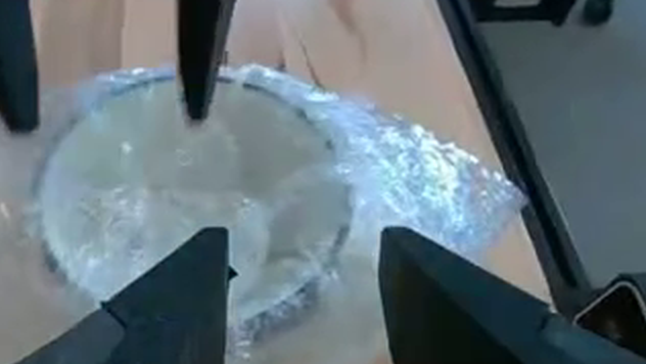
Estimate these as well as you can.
The depth at the point at (140, 15) is 0.363 meters.
Comparing the point at (456, 362) and the point at (52, 68), the smaller distance from the camera belongs to the point at (456, 362).
From the lens, the point at (93, 62) is about 0.334 meters away.
